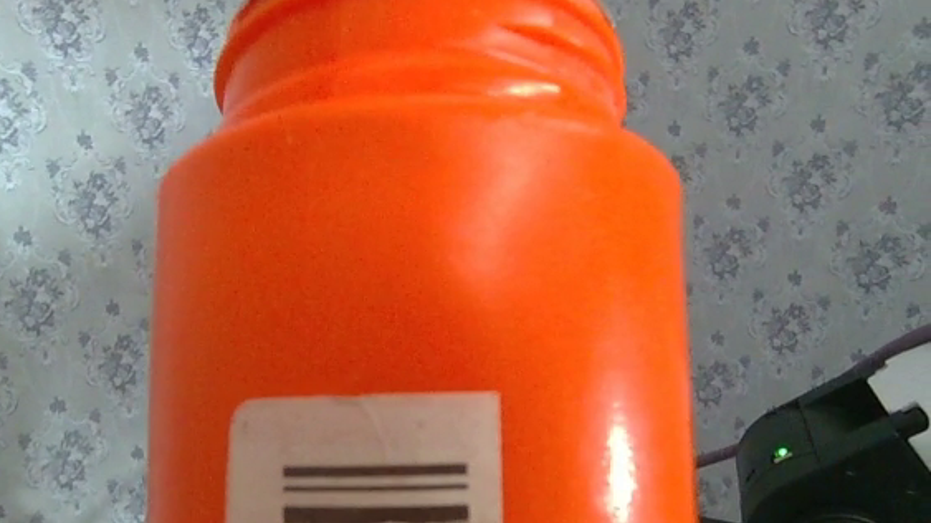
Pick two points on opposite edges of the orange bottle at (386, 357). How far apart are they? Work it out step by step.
Real size ≈ 5.2 cm
Edge pixels: (151, 357), (688, 357)
Size in the image = 688 − 151 = 537 px
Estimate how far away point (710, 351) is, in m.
0.634
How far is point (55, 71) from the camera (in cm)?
46.5
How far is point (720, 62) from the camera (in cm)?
56.4
